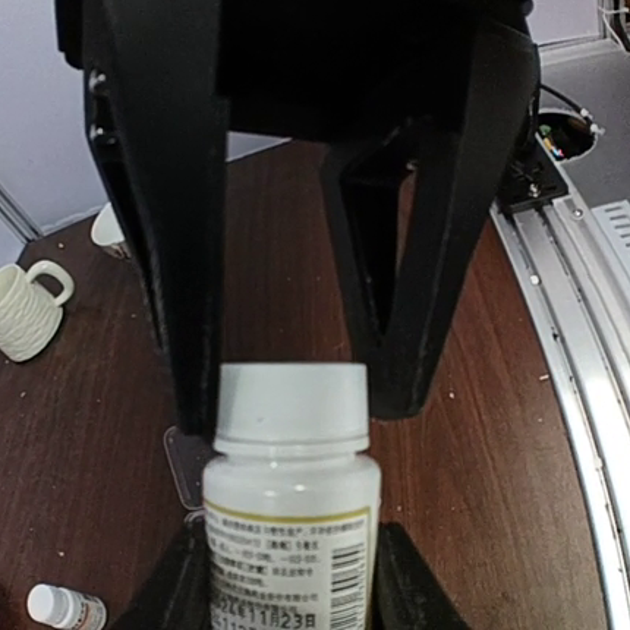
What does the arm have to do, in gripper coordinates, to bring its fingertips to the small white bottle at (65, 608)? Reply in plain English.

You'd move 0.161 m to the left, 0.235 m down and 0.098 m forward.

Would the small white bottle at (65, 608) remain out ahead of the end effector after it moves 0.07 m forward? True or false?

True.

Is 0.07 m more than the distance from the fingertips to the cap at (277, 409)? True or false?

True.

